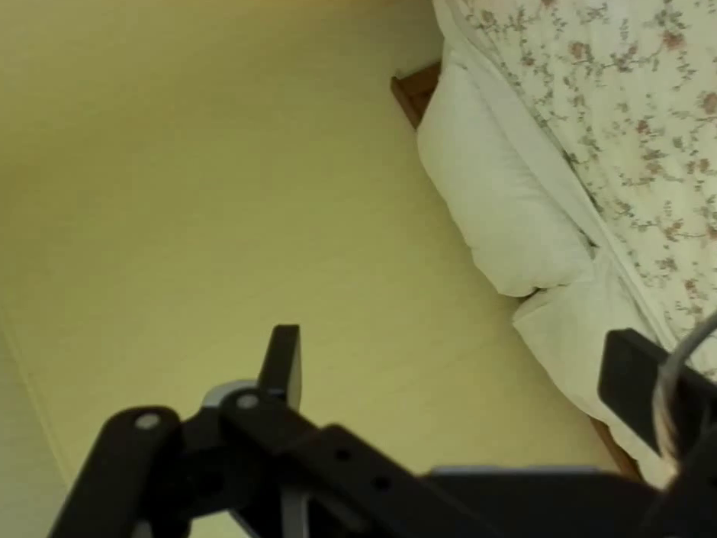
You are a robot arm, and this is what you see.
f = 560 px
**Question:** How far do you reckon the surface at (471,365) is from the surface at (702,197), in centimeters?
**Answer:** 92.1 cm

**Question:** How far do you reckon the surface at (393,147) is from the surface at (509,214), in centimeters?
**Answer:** 58.5 cm

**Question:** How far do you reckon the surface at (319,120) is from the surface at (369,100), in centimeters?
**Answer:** 20.1 cm

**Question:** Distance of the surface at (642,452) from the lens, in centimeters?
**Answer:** 156.4 cm

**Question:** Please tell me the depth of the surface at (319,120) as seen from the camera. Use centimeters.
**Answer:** 199.3 cm

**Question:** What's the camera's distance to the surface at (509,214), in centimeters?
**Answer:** 156.2 cm

